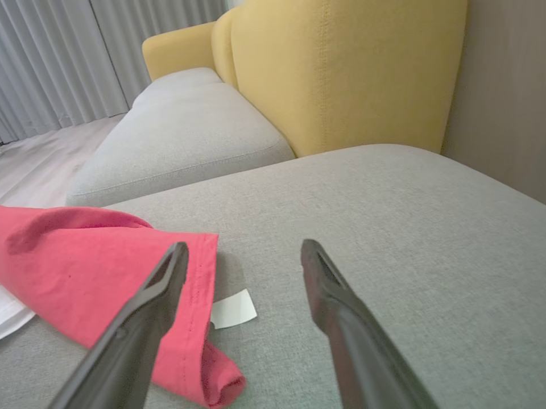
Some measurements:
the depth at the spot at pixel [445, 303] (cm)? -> 21.1 centimetres
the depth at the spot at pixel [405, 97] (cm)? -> 58.7 centimetres
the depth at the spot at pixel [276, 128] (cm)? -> 82.8 centimetres
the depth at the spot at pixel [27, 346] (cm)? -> 19.5 centimetres
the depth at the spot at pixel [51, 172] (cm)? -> 183.3 centimetres
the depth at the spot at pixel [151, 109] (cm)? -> 109.9 centimetres
